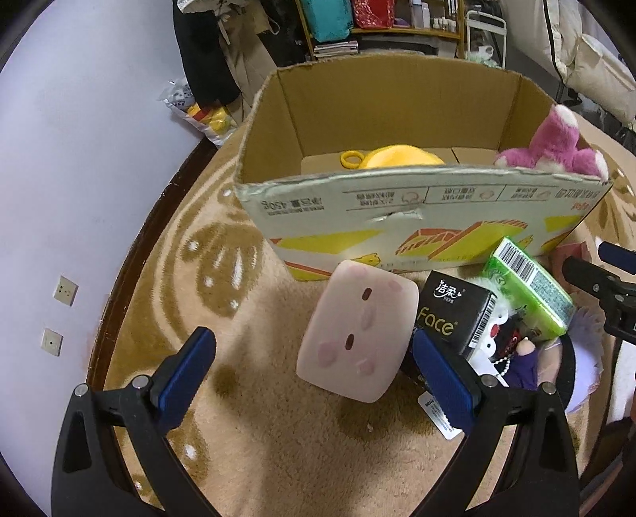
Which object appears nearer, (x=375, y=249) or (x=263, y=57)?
(x=375, y=249)

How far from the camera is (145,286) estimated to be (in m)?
0.239

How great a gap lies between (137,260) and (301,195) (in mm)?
1059

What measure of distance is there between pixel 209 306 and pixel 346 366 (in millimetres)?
149

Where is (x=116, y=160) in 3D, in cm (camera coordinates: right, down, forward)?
(-77.3, -38.8, 66.4)

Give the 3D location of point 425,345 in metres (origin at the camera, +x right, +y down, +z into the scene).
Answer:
(0.047, 0.037, 0.093)

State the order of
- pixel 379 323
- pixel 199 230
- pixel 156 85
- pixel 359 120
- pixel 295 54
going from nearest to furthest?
1. pixel 379 323
2. pixel 359 120
3. pixel 199 230
4. pixel 156 85
5. pixel 295 54

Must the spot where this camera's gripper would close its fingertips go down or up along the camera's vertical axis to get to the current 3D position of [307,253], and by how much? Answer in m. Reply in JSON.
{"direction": "up", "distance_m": 0.038}

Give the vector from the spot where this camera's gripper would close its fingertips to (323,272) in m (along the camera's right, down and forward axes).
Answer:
(0.006, -0.026, 0.044)

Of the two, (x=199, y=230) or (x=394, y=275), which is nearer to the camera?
(x=394, y=275)

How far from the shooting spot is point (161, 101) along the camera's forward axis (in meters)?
0.755

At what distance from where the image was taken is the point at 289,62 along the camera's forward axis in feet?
2.852

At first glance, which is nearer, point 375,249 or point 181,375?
point 181,375

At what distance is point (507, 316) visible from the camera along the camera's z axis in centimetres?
11.8

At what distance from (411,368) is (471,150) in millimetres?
241

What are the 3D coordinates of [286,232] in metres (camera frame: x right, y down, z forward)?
(-0.014, -0.014, 0.123)

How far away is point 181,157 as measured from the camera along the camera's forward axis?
38.97 inches

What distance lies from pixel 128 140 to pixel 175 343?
3.164 ft

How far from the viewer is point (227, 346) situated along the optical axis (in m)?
0.176

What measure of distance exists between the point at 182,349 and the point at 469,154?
0.301m

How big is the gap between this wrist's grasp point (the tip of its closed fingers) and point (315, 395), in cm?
5.8

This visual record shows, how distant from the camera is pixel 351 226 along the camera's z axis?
11.8cm

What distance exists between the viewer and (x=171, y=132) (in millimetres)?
879

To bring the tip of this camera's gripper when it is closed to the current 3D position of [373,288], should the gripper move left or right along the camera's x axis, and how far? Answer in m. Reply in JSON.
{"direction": "right", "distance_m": 0.031}

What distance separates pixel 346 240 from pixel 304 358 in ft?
0.219

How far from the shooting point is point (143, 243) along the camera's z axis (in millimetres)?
869

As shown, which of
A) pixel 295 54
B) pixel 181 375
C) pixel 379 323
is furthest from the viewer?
pixel 295 54
